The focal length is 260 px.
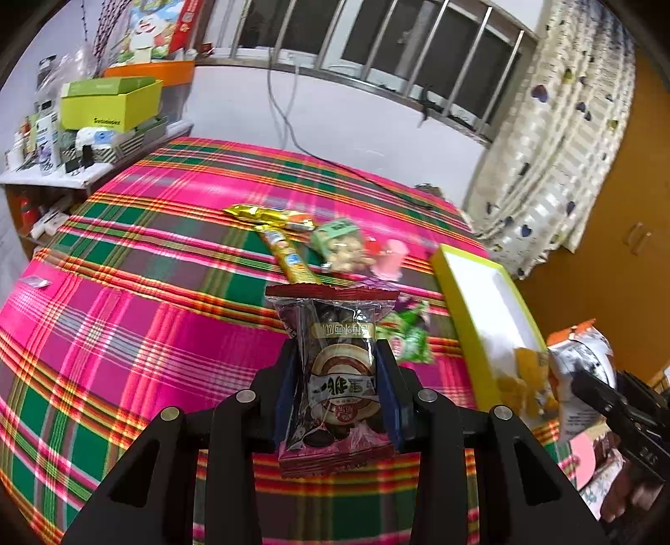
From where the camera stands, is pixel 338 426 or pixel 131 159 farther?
pixel 131 159

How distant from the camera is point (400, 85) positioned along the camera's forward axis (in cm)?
62.8

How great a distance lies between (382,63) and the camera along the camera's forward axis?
1.943ft

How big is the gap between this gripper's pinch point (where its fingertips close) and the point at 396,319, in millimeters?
110

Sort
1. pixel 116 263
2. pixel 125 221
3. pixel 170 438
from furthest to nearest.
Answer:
pixel 125 221
pixel 116 263
pixel 170 438

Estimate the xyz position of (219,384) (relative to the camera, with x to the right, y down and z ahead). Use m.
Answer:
(-0.087, 0.078, 0.171)

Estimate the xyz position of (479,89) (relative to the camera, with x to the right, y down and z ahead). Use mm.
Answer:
(511, -669, 599)

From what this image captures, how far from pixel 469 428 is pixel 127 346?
9.28 inches

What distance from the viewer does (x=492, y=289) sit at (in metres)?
0.38

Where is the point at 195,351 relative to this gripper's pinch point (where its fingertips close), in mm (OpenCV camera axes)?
(-111, 22, 52)

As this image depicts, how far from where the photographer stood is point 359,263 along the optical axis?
27.6 cm

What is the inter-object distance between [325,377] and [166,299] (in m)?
0.19

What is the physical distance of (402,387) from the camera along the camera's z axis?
0.271 ft

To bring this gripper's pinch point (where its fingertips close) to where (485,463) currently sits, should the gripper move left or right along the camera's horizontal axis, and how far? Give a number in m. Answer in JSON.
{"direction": "right", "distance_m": 0.045}

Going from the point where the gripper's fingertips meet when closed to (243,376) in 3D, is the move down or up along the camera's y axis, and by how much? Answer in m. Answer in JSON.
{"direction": "down", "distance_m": 0.039}

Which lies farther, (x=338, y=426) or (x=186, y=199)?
(x=186, y=199)

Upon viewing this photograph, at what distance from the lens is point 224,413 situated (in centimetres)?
6.8

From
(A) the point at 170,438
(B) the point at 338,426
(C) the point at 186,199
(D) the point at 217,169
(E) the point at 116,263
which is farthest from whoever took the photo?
(D) the point at 217,169

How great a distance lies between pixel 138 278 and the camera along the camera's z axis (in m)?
0.21

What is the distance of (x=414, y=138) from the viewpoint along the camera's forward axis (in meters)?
0.70

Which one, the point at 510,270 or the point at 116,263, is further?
the point at 510,270

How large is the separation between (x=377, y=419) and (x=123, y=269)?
27.3 cm

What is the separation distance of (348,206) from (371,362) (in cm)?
36.4

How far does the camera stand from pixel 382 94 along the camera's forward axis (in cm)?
61.9

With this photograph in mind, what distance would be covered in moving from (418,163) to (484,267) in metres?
0.52

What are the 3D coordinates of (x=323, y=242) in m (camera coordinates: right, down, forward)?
(-0.011, -0.042, 0.274)

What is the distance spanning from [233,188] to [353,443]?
388 mm
